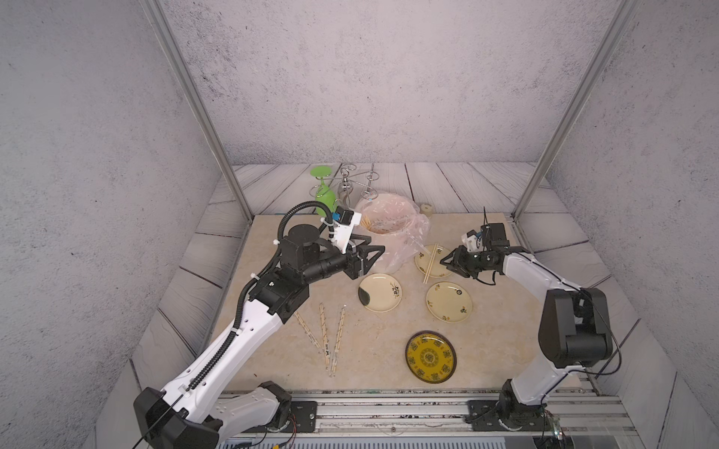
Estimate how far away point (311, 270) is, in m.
0.552
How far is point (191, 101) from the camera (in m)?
0.867
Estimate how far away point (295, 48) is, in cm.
79.4
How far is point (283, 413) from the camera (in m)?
0.657
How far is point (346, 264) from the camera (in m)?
0.594
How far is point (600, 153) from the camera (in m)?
0.825
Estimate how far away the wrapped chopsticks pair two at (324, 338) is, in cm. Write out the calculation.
True size ≈ 21.2 cm
Endpoints: (321, 304), (328, 372)
Apparent size = √((328 - 321)² + (372 - 304)²) = 68 px
Focal length ≈ 280 px
Depth = focal length × true size / apparent size = 280 × 21.2 / 68 = 87.3 cm
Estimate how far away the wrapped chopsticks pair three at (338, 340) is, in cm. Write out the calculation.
True size ≈ 22.3 cm
Endpoints: (331, 377), (345, 304)
Apparent size = √((345 - 331)² + (377 - 304)²) = 74 px
Depth = focal length × true size / apparent size = 280 × 22.3 / 74 = 84.4 cm
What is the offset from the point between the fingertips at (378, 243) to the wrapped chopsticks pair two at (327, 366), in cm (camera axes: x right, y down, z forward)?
-14.1, 36.6, 17.2
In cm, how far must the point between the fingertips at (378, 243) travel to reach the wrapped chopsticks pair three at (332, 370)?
42.9
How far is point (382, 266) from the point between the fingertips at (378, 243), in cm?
21.2
